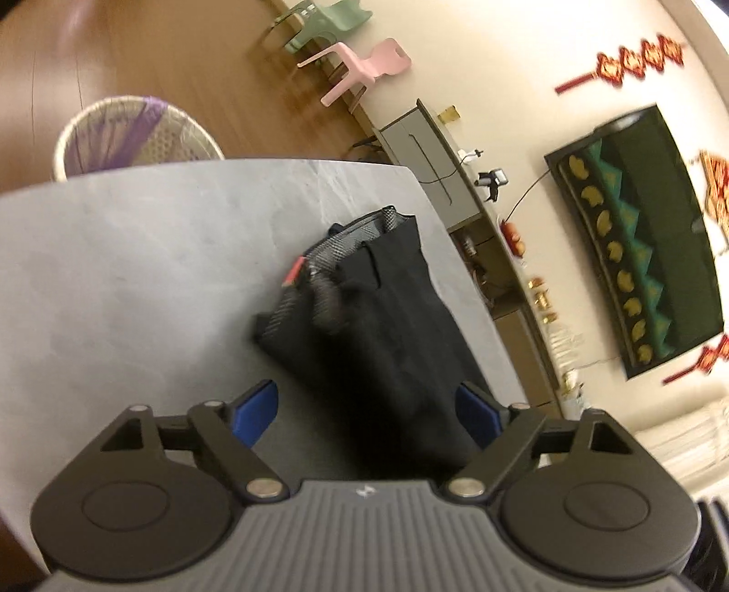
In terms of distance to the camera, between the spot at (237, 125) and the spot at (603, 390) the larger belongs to the spot at (603, 390).
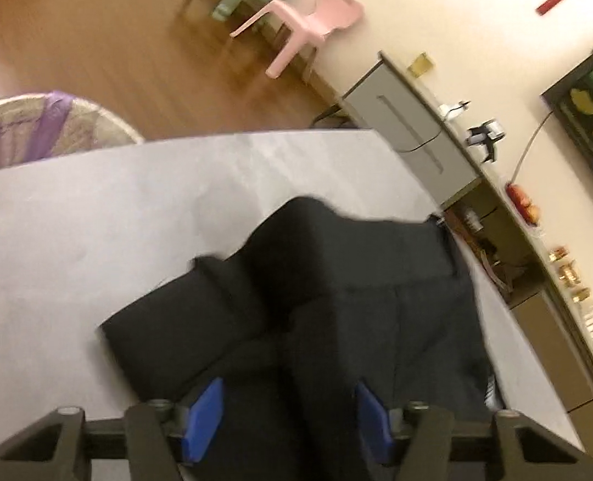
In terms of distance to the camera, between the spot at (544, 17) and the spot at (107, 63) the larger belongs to the spot at (544, 17).
